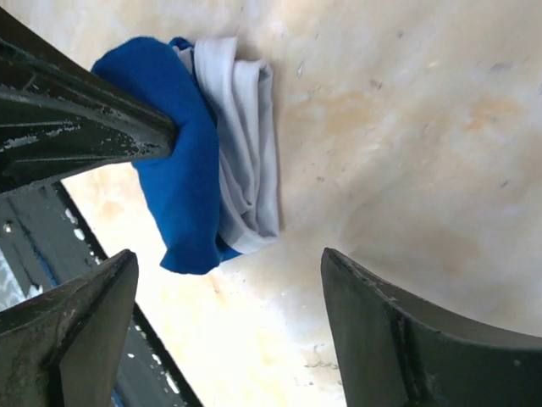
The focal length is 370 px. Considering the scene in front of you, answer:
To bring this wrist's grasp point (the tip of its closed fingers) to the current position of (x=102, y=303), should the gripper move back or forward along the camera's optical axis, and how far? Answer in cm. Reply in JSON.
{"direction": "back", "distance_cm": 4.5}

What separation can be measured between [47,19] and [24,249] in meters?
0.19

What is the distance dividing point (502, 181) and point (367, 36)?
2.76 inches

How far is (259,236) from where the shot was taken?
0.553 feet

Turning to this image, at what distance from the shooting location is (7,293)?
32.8 cm

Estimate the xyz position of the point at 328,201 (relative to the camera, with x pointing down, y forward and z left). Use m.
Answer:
(-0.001, 0.158, -0.024)

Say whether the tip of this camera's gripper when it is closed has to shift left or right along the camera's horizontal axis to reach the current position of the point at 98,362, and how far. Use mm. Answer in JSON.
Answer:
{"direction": "left", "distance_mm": 33}

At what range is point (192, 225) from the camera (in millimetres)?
145

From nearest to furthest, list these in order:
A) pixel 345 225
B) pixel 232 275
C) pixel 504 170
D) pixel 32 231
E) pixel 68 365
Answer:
pixel 68 365
pixel 504 170
pixel 345 225
pixel 232 275
pixel 32 231

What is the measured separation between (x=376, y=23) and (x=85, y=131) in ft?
0.38

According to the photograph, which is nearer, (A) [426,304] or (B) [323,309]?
(A) [426,304]

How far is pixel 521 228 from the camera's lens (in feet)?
0.41

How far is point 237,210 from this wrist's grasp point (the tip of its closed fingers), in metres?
0.03

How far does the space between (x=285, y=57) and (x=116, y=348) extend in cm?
13.2

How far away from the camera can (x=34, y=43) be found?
0.11 m

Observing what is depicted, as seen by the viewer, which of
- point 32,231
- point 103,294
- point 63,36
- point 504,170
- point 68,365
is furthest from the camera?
point 32,231

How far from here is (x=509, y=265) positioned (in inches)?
5.05

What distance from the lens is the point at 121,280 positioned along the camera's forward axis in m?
0.12

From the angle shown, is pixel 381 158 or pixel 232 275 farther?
pixel 232 275

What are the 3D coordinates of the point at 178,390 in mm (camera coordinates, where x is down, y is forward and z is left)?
(118, 224, 59)

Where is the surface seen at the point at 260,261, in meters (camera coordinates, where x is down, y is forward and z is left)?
(0.028, 0.180, 0.006)

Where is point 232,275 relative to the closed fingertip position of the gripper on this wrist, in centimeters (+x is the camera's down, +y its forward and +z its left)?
(1.6, 4.2, 0.4)

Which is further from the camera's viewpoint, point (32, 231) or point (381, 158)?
point (32, 231)

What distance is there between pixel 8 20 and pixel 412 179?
148 mm

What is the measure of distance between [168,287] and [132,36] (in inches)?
5.88

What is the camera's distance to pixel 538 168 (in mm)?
121

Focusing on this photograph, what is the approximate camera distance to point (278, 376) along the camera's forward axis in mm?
184
